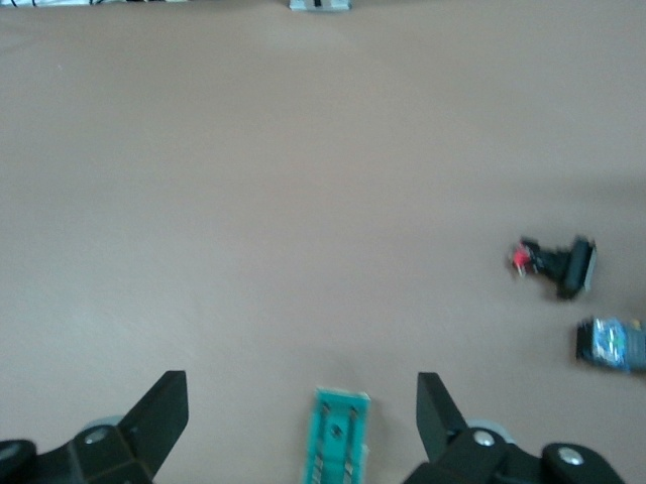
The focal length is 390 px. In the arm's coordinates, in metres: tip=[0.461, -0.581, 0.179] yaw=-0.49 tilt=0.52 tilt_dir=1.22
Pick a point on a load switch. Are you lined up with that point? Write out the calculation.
Load switch: at (338, 441)
Where the gripper would land: (329, 406)
Error right in the picture: about 0.007 m
Error up in the picture: about -0.024 m
Picture right, in the arm's axes = (cos(yaw), sin(yaw)) = (cos(-0.49), sin(-0.49)) = (0.882, -0.471)
Picture up, in the arm's axes = (-sin(yaw), cos(yaw)) = (0.471, 0.882)
Move = error right * picture right + error up * picture up = 0.007 * (0.882, -0.471) + (-0.024) * (0.471, 0.882) = (-0.005, -0.024) m
New position = tip + move = (0.461, -0.581) + (-0.005, -0.024) = (0.456, -0.605) m
Length of the move = sqrt((-0.005)^2 + (-0.024)^2) = 0.025 m
Lined up (within 0.02 m)? 0.025 >= 0.02, so no
